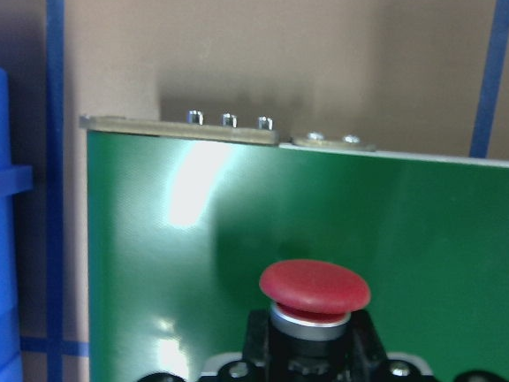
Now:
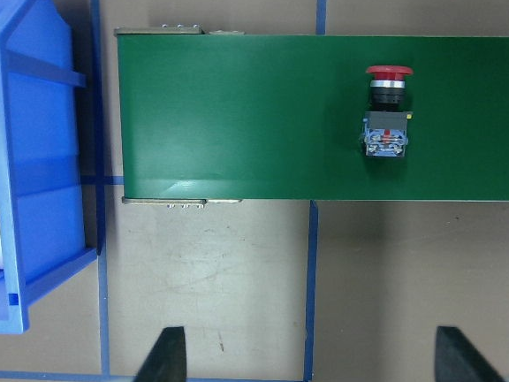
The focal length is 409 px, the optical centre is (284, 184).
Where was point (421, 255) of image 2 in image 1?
out of view
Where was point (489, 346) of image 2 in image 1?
out of view
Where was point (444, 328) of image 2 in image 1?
on the gripper
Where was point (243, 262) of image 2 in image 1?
out of view
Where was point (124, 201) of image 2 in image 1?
out of view
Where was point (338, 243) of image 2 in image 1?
out of view
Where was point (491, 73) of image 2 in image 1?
out of view
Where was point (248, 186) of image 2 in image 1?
out of view
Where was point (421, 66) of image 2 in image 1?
out of view
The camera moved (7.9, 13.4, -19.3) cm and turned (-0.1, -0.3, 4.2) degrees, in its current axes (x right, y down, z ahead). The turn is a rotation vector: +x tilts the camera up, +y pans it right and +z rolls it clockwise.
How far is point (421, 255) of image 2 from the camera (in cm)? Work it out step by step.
Same point in image 1: out of view, so can't triangulate
Estimated depth ~ 45.6 cm
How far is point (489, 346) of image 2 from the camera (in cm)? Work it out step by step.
Same point in image 1: out of view, so can't triangulate
Estimated depth ~ 46.9 cm
